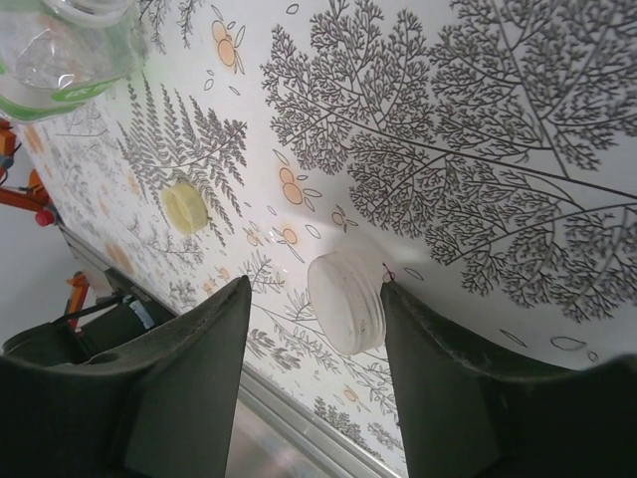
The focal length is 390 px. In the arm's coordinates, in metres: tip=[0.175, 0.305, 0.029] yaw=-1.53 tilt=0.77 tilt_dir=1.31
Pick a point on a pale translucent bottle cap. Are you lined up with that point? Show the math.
Pale translucent bottle cap: pixel (343, 284)
Going straight down, the gripper lands at: (322, 282)
Error right in the picture ~ 0.008 m
Error up in the picture ~ 0.003 m
Picture right, in the arm's axes = (cos(yaw), sin(yaw)) = (cos(-1.53), sin(-1.53)) = (0.041, -0.999)
Picture up, in the arm's axes = (-sin(yaw), cos(yaw)) = (0.999, 0.041)
Move = error right * picture right + error up * picture up = 0.008 * (0.041, -0.999) + 0.003 * (0.999, 0.041) = (0.003, -0.008) m
Target = tip + move = (0.175, 0.305) + (0.003, -0.008) = (0.178, 0.297) m
Length of the move = sqrt(0.003**2 + (-0.008)**2) = 0.009 m
Lined up (within 0.02 m)? 0.009 < 0.02, so yes
